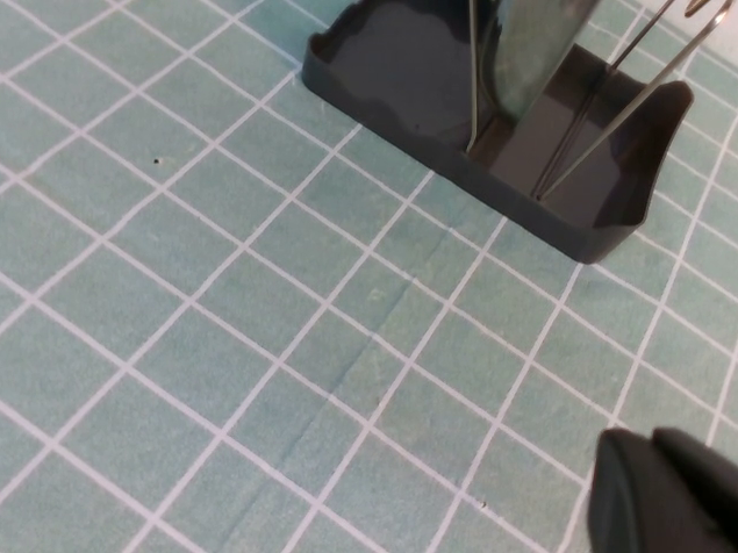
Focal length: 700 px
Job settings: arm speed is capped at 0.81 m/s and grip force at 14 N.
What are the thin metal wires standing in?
A dark, shallow tray
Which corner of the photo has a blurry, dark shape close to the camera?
The bottom right corner
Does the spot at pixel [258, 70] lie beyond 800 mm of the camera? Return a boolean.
False
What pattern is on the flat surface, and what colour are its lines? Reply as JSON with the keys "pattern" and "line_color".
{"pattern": "grid", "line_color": "white"}
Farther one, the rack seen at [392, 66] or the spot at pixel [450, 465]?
The rack seen at [392, 66]
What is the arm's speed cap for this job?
0.81 m/s
